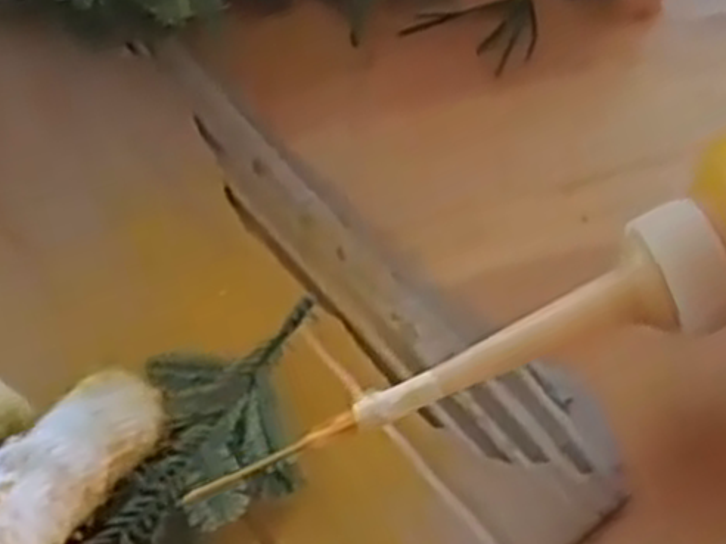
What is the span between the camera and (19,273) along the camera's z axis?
0.326m

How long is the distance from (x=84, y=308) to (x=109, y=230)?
2.4 cm

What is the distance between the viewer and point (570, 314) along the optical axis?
25.3 centimetres

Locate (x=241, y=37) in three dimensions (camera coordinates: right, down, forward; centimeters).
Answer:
(-3.9, -7.5, 37.6)

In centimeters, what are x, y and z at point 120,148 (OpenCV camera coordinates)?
(-7.1, -3.6, 34.6)

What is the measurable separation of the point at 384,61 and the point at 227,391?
0.133m

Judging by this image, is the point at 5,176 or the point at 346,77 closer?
the point at 5,176

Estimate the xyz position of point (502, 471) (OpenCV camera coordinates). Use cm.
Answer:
(3.6, 5.1, 30.2)

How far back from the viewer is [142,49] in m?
0.364

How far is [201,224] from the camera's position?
0.335 m

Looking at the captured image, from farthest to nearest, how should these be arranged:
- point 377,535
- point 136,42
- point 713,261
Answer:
1. point 136,42
2. point 377,535
3. point 713,261

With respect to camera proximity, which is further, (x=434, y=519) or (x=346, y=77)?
(x=346, y=77)

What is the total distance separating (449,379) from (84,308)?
11.7 centimetres

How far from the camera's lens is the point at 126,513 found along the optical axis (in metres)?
0.283

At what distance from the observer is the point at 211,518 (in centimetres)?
27.4

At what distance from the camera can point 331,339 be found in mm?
315

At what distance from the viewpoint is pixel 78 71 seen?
358 millimetres

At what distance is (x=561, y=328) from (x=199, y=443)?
0.097 m

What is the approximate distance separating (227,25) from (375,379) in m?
0.133

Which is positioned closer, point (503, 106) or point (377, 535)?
point (377, 535)

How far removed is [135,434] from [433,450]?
7.6 cm

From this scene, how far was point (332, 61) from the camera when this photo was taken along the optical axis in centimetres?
37.6

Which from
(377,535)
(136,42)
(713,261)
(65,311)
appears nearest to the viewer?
(713,261)
